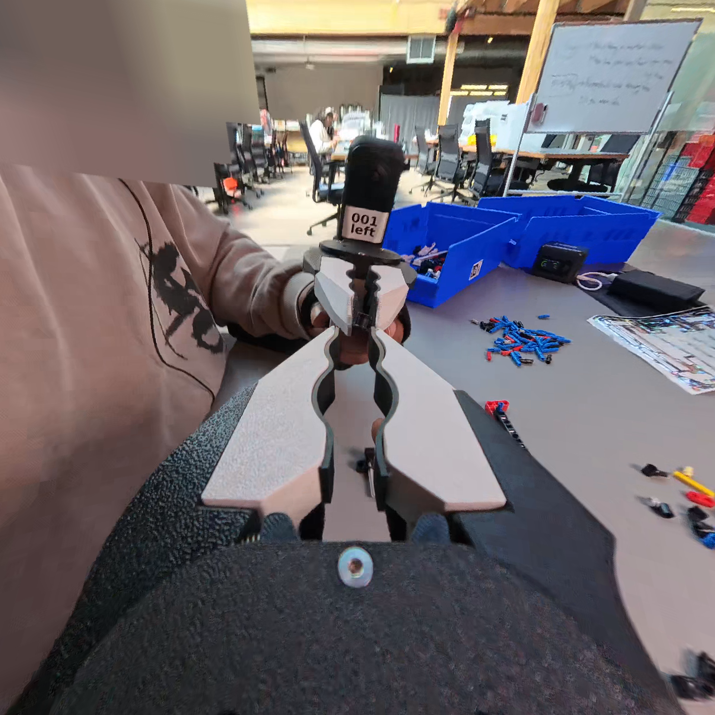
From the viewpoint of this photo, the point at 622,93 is 2198 mm away.
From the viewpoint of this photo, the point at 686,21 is 1954 mm away.
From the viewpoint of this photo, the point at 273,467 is 70 mm away.
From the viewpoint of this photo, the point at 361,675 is 39 mm away.
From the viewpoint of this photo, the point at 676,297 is 462 mm away.
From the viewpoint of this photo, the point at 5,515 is 139 mm away.
